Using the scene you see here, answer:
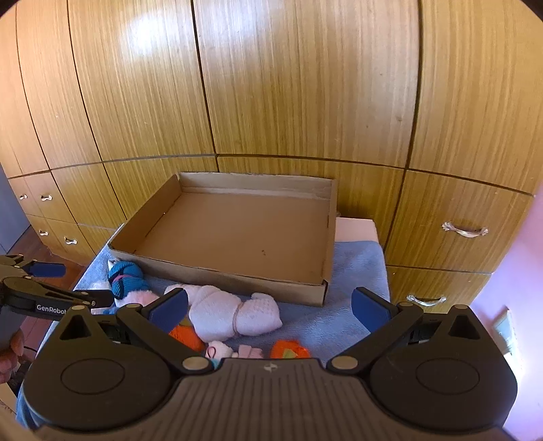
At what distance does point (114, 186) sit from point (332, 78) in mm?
521

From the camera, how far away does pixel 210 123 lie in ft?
1.229

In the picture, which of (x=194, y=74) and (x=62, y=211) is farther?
(x=62, y=211)

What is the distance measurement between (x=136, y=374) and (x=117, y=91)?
49.7 centimetres

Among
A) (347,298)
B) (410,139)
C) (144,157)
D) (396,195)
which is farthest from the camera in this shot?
(144,157)

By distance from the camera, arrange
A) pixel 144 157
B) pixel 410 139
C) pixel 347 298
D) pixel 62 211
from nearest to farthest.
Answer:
pixel 347 298 < pixel 410 139 < pixel 144 157 < pixel 62 211

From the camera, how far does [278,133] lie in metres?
0.361

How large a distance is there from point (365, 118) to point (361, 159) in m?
0.064

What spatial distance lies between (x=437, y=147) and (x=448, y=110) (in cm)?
6.0

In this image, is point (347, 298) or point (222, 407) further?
point (347, 298)

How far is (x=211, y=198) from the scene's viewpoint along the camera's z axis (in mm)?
435

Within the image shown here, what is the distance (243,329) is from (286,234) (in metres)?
0.161

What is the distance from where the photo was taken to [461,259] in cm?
42.0

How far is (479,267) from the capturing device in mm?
420

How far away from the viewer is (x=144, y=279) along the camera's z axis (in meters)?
0.288

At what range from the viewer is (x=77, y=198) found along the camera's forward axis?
592 mm

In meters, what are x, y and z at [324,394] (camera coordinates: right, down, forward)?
(0.012, 0.036, 0.046)

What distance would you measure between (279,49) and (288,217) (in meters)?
0.245

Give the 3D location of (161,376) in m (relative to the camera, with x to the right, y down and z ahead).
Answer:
(-0.026, 0.035, 0.049)

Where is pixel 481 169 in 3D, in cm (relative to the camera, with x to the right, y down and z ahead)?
(34.4, -9.8, 29.8)

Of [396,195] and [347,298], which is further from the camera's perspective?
[396,195]

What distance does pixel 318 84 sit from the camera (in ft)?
0.983

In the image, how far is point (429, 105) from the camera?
10.54 inches
